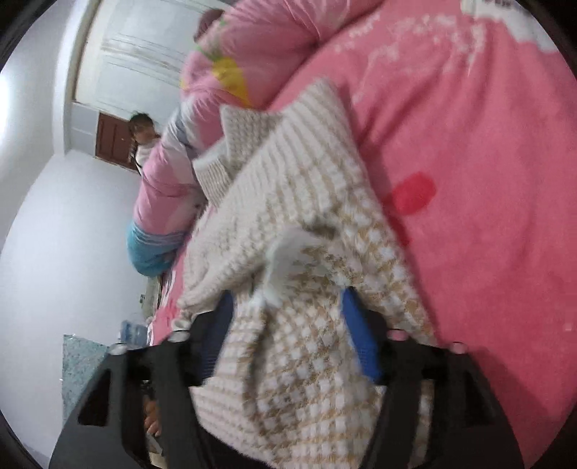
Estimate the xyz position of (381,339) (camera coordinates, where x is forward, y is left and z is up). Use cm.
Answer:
(7.3, -3.7, -3.8)

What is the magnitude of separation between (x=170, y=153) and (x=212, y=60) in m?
0.31

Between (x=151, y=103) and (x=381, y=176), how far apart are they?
8.815ft

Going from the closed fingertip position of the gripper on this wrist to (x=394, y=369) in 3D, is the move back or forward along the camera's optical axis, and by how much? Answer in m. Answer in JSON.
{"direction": "back", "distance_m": 0.072}

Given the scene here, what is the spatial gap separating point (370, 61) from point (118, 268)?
2.69 meters

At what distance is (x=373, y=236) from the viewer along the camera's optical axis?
125 millimetres

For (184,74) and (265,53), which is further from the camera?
(184,74)

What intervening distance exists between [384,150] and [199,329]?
0.592 ft

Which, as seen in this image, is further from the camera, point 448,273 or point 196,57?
point 196,57

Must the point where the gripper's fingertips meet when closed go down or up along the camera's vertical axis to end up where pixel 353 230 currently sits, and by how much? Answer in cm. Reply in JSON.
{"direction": "up", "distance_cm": 4.2}

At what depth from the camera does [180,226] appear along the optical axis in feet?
2.56

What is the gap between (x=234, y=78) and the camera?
43.1 centimetres

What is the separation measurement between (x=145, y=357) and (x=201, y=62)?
0.63 metres

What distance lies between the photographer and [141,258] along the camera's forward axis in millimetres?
841

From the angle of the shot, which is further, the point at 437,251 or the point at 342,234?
the point at 342,234

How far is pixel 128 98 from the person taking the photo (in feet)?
5.38

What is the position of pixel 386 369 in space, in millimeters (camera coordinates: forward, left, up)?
(61, -35, -45)

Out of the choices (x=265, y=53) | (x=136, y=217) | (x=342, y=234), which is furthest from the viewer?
(x=136, y=217)

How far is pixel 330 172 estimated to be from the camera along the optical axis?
0.16m

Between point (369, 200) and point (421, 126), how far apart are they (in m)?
0.08

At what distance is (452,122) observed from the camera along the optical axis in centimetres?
11.0

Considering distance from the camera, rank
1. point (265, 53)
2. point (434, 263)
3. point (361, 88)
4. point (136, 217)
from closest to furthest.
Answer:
point (434, 263) → point (361, 88) → point (265, 53) → point (136, 217)

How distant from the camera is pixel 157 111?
75.12 inches

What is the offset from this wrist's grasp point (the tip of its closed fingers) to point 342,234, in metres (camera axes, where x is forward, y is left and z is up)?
(0.010, -0.036, 0.039)

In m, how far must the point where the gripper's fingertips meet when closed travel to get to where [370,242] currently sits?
0.06

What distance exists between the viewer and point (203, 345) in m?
0.07

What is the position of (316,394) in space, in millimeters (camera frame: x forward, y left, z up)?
(120, -20, -103)
